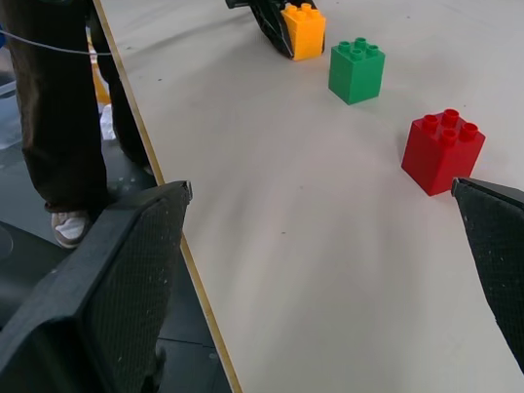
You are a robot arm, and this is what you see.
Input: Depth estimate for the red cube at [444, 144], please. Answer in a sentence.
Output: Measured from the camera, the red cube at [444, 144] is 8.5 inches away.
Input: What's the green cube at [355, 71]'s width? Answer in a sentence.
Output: The real width of the green cube at [355, 71] is roughly 1.6 inches.
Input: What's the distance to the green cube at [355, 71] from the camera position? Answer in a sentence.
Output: The depth at the green cube at [355, 71] is 11.5 inches.
